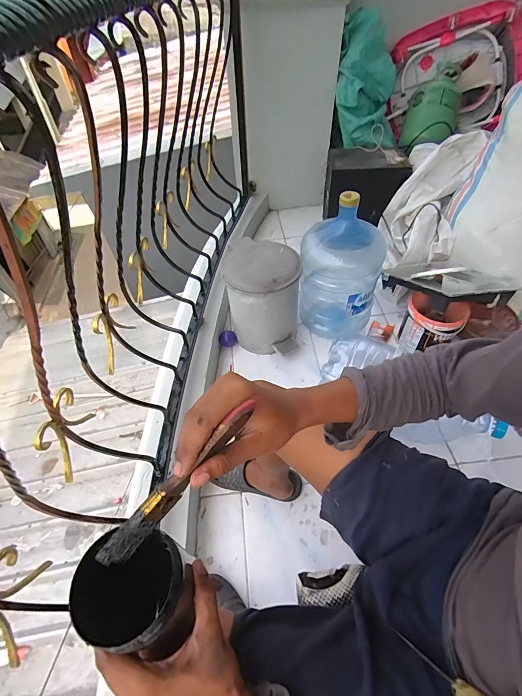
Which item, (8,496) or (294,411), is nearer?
(294,411)

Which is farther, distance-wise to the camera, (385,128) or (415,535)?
(385,128)

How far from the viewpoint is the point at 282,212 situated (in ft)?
6.013

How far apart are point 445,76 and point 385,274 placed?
52.67 inches

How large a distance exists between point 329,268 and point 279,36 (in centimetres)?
101.1

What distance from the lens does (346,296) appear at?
1.094m

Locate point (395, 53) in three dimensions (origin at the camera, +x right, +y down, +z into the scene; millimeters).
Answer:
(693, -1519, 1760)

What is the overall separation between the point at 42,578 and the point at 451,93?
3.160 m

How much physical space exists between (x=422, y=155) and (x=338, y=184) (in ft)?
1.323

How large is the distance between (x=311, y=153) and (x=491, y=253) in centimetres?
99.2

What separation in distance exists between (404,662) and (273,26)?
1803mm

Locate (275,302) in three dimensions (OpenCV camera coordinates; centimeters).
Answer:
(4.5, -13.9, 104.8)

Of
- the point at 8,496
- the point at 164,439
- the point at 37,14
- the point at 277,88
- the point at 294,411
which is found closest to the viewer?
the point at 294,411

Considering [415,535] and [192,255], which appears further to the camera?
[192,255]

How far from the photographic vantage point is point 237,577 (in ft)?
2.654

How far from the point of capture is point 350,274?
3.469 ft

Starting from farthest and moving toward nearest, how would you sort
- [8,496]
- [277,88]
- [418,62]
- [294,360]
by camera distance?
[8,496] > [418,62] > [277,88] > [294,360]

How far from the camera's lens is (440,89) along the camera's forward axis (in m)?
1.615

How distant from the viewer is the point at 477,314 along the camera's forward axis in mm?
1235

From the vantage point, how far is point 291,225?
1783 mm

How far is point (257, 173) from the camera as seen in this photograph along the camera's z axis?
1745 millimetres

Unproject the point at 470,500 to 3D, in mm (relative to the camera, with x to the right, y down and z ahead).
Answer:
(277, 202, 450)

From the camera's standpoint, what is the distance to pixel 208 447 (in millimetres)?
279
